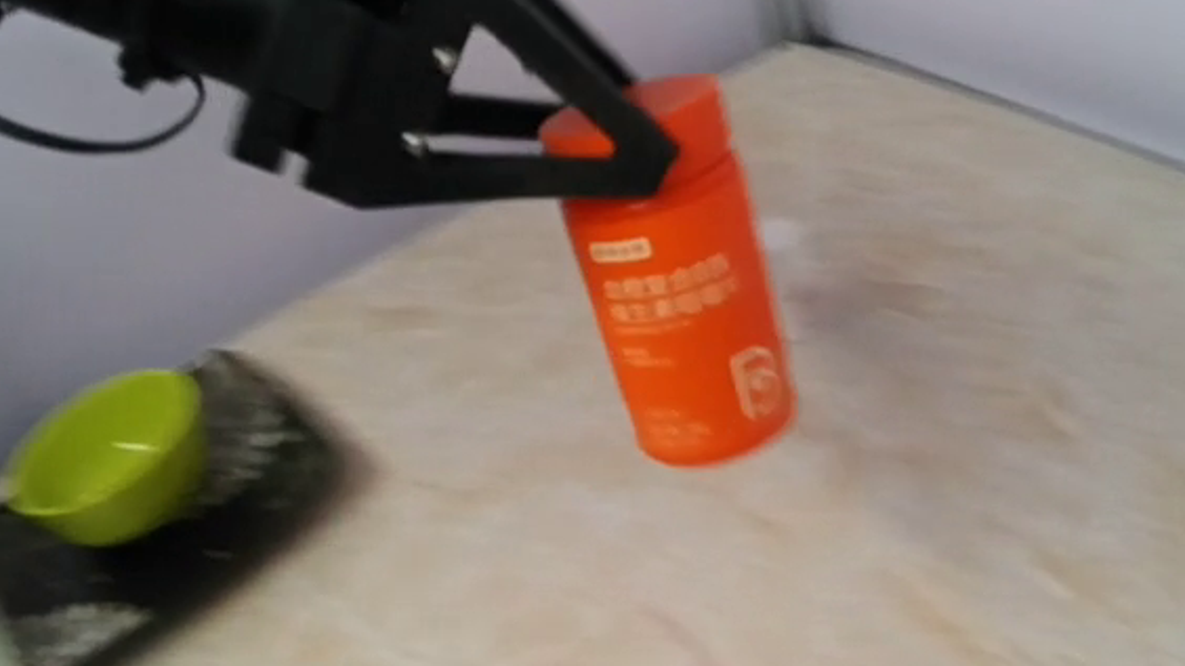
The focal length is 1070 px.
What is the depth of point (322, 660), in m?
0.465
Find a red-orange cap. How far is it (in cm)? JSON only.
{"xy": [685, 106], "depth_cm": 27.1}
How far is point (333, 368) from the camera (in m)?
0.647
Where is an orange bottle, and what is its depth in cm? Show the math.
Position in the image: (675, 265)
Edge pixels: (591, 297), (761, 250)
Size in pixels = sqrt((761 - 591)**2 + (297 - 250)**2) = 176 px
Real size ~ 5.0 cm
Depth = focal length * real size / size in pixels = 1070 * 5.0 / 176 = 30.4 cm
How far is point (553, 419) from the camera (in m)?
0.553
